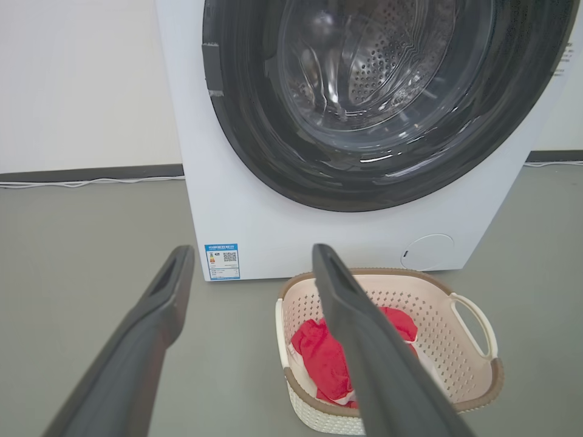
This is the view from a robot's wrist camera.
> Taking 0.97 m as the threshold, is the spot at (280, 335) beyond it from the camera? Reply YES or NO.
NO
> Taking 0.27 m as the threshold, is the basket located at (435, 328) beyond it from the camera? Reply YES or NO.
YES
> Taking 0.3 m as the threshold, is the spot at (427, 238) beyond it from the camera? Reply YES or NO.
YES
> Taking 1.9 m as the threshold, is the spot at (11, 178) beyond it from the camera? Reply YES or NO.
NO
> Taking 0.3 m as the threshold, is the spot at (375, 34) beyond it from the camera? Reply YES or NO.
YES
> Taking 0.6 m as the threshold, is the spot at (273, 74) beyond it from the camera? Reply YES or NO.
NO
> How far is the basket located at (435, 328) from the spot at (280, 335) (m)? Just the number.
0.294
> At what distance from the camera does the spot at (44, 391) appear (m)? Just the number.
0.471
